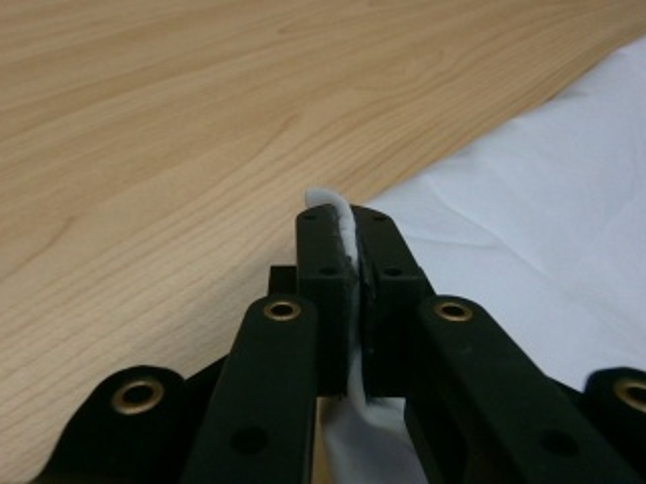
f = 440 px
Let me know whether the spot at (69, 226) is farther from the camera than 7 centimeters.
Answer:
yes
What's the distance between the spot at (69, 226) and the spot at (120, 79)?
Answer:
Measured point to point, the spot at (69, 226) and the spot at (120, 79) are 9.0 centimeters apart.
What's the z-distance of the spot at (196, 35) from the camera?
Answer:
The range from the camera to the spot at (196, 35) is 24.4 centimeters.
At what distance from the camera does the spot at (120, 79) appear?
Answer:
From the lens, the spot at (120, 79) is about 21.2 centimeters away.
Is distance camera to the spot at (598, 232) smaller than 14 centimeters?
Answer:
no
